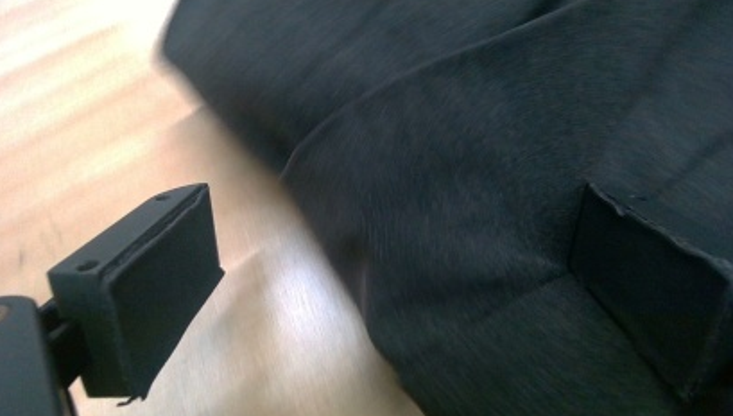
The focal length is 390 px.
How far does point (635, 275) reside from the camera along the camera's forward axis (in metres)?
0.075

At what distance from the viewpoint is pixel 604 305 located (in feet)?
0.270

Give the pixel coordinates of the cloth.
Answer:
(490, 171)

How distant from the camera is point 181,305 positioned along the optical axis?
81 mm

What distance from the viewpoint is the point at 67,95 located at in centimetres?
14.2

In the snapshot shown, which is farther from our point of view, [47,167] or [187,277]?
[47,167]

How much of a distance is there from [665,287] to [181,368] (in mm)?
113

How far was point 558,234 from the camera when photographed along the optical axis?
0.298ft

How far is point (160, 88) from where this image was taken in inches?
5.60

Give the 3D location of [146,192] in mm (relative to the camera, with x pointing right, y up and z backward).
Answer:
(-71, 5, -126)

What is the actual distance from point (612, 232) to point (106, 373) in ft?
0.323

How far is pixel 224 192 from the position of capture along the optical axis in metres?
0.126

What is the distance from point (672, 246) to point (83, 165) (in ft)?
0.536

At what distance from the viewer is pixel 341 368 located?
0.343 ft

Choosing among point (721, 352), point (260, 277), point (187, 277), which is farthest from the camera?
point (260, 277)

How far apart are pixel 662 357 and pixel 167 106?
0.514 feet

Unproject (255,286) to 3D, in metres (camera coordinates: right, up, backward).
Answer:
(-0.032, -0.023, -0.113)

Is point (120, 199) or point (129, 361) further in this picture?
point (120, 199)
